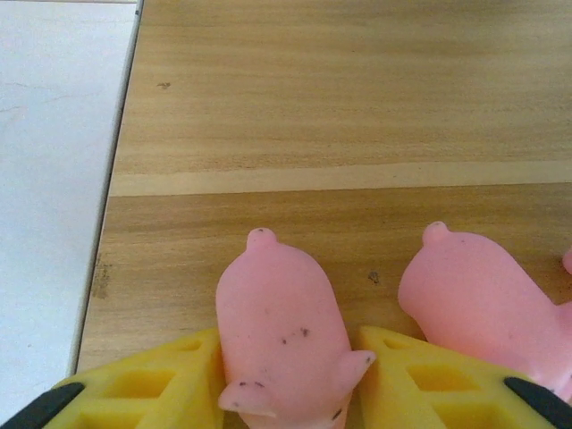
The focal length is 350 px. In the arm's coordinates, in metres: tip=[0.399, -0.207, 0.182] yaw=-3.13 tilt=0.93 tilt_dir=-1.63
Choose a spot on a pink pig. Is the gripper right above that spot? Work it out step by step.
Pink pig: at (292, 368)
Going straight down, the gripper lands at: (292, 344)
Gap right in the image ≈ -0.002 m
Gap up in the image ≈ -0.008 m
Image right, in the arm's axes = (cos(yaw), sin(yaw)) = (cos(-3.13), sin(-3.13)) = (-1.000, -0.012)
Image up, in the arm's axes = (-sin(yaw), cos(yaw)) = (0.012, -1.000)
Move = gap right · image right + gap up · image up = -0.002 · (-1.000, -0.012) + (-0.008) · (0.012, -1.000) = (0.002, 0.008) m
New position = tip + move = (0.399, -0.207) + (0.002, 0.008) = (0.401, -0.199) m
Length of the move = √(0.002² + 0.008²) = 0.008 m
Lined up (within 0.02 m)? 0.008 < 0.02, so yes
